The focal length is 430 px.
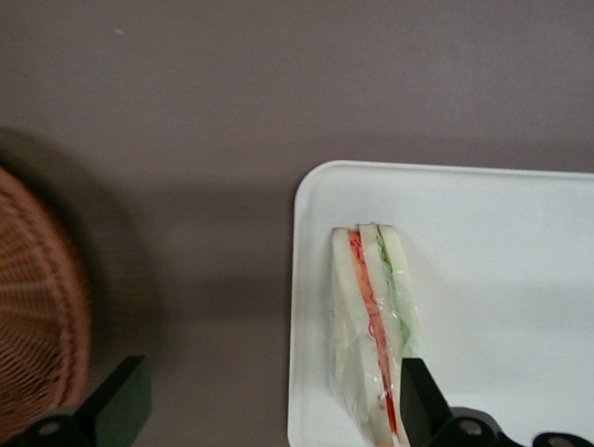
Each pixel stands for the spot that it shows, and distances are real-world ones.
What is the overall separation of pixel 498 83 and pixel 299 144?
0.485 feet

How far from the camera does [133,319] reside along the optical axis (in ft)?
1.21

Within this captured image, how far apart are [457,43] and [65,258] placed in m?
0.31

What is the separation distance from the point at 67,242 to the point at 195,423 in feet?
0.65

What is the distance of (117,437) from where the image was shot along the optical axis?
12.4 centimetres

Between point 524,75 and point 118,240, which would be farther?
point 118,240

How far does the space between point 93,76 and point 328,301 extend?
0.25 metres

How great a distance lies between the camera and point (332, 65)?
12.07 inches

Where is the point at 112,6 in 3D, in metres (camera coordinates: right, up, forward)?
(-0.135, 0.159, 0.316)

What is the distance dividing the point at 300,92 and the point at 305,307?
0.17 metres

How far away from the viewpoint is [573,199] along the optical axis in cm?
30.4

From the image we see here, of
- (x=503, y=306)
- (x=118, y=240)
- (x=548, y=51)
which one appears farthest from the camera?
(x=118, y=240)

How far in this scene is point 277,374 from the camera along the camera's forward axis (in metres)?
0.37

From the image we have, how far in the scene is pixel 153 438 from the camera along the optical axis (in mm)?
397

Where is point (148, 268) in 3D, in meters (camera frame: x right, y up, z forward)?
(-0.123, -0.038, 0.358)

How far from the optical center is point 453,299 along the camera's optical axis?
1.085 feet

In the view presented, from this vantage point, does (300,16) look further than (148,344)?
No

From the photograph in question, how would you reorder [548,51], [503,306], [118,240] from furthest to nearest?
1. [118,240]
2. [503,306]
3. [548,51]

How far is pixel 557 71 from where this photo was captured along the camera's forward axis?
0.29 metres

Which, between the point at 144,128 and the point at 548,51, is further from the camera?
the point at 144,128

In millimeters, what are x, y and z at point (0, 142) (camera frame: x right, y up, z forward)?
(-237, 64, 348)

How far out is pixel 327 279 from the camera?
339mm

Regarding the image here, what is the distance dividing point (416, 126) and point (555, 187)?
0.11m
